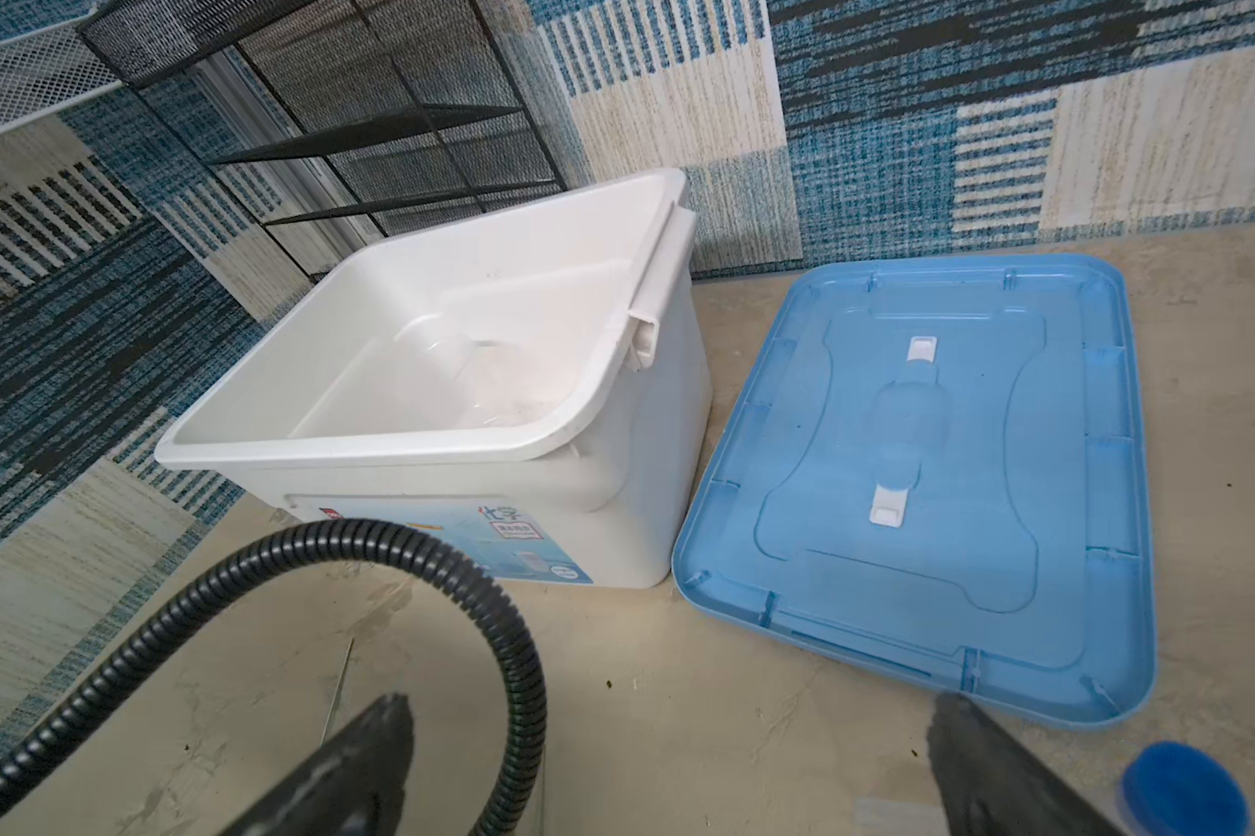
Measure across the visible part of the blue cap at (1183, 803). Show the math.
True span ~ 1.8 cm
Edges: (1152, 835), (1221, 766)
Span in pixels = sqrt((1221 - 1152)**2 + (835 - 766)**2) = 98 px
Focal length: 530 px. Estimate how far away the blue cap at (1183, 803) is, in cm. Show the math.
Distance = focal length * true span / span in pixels = 530 * 1.8 / 98 = 9.7 cm
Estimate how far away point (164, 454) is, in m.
0.328
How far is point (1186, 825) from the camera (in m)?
0.100
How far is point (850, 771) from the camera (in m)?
0.259
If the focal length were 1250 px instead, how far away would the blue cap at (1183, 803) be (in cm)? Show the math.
Distance = focal length * true span / span in pixels = 1250 * 1.8 / 98 = 23.0 cm
